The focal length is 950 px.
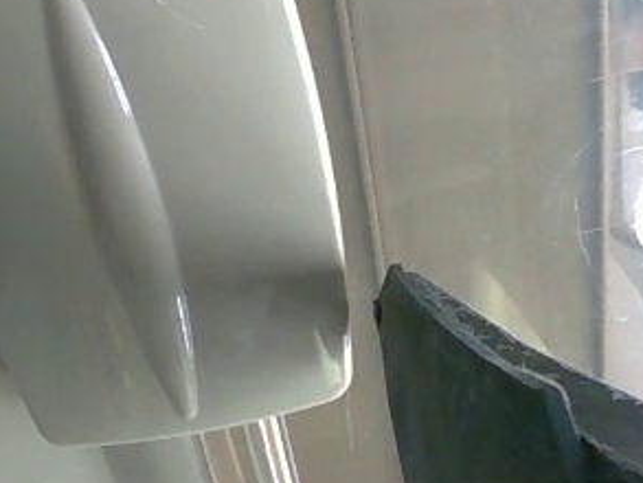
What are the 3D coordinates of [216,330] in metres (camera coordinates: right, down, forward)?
(-0.016, 0.013, 0.142)

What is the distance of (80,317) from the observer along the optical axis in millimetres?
142

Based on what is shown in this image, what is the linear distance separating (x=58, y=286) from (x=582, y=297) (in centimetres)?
10.2

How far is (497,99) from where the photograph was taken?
162 millimetres

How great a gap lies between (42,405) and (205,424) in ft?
0.09

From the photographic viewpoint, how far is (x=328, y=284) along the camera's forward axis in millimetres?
142

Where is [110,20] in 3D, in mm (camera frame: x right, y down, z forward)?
(-27, -28, 117)

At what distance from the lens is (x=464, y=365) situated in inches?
4.50

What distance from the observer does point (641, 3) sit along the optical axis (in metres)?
0.15

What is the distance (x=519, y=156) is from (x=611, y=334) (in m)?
0.05

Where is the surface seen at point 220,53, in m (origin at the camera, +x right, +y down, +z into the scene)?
(-0.013, -0.024, 0.122)

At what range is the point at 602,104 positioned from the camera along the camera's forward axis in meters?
0.16

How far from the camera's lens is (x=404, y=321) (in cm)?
13.8

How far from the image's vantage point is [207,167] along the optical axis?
12.9cm

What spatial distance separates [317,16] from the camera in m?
0.15

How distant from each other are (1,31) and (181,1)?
24 millimetres
